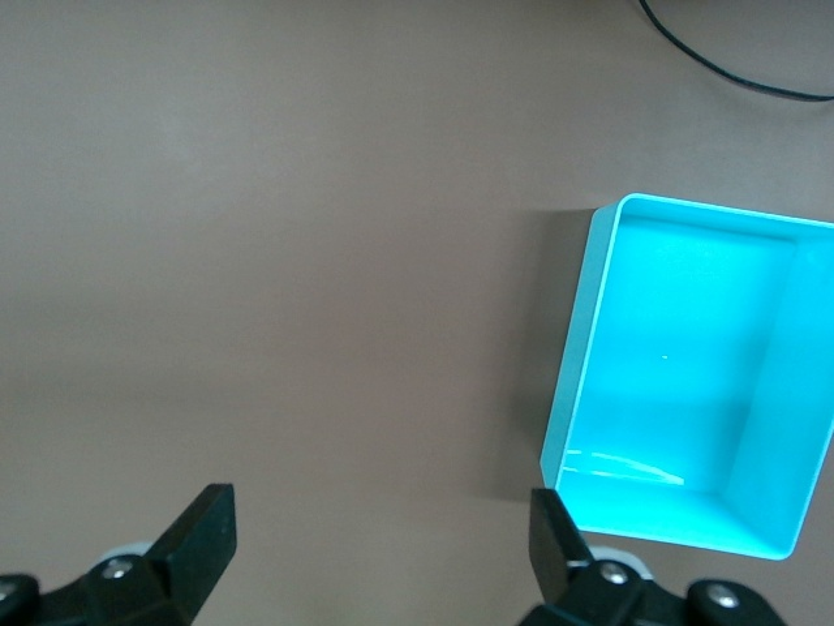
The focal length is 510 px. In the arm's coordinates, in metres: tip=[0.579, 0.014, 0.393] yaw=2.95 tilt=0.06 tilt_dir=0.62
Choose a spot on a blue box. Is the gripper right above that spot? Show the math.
Blue box: at (575, 352)
Going straight down, the gripper lands at: (422, 310)
Error right in the picture ~ 0.152 m
Error up in the picture ~ -0.034 m
Picture right, in the arm's axes = (cos(yaw), sin(yaw)) = (cos(2.95), sin(2.95)) = (-0.982, 0.190)
Picture up, in the arm's axes = (-sin(yaw), cos(yaw)) = (-0.190, -0.982)
Move = error right * picture right + error up * picture up = 0.152 * (-0.982, 0.190) + (-0.034) * (-0.190, -0.982) = (-0.143, 0.062) m
Goal = tip + move = (0.579, 0.014) + (-0.143, 0.062) = (0.436, 0.076) m
Length of the move = sqrt((-0.143)**2 + 0.062**2) = 0.156 m
Lined up (within 0.02 m)? 0.156 >= 0.02, so no
